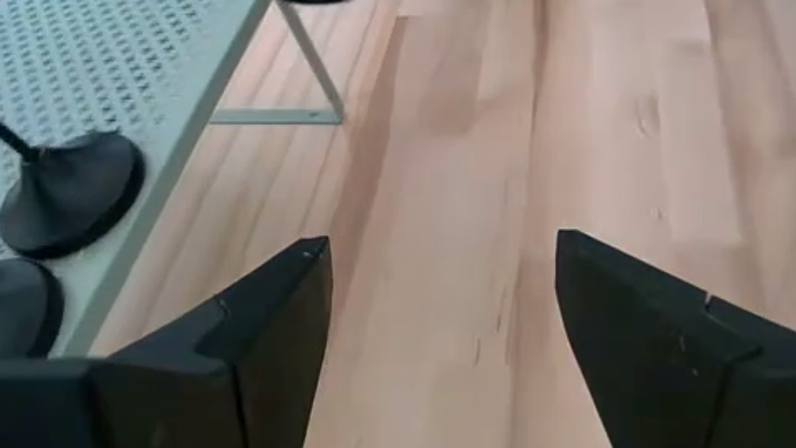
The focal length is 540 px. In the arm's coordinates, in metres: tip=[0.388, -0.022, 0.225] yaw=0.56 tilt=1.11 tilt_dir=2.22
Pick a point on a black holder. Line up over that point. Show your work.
Black holder: at (72, 194)
Spot straight below the gripper: below the picture
Error right in the picture ≈ -0.164 m
Error up in the picture ≈ 0.087 m
Picture right, in the arm's axes = (cos(yaw), sin(yaw)) = (cos(0.56), sin(0.56)) = (0.847, 0.531)
Picture up, in the arm's axes = (-sin(yaw), cos(yaw)) = (-0.531, 0.847)
Move = error right × picture right + error up × picture up = -0.164 × (0.847, 0.531) + 0.087 × (-0.531, 0.847) = (-0.185, -0.013) m
Target = tip + move = (0.388, -0.022) + (-0.185, -0.013) = (0.203, -0.035) m
Distance to move = √((-0.185)² + (-0.013)²) = 0.185 m
Lined up to begin with (within 0.02 m)? 0.185 ≥ 0.02, so no
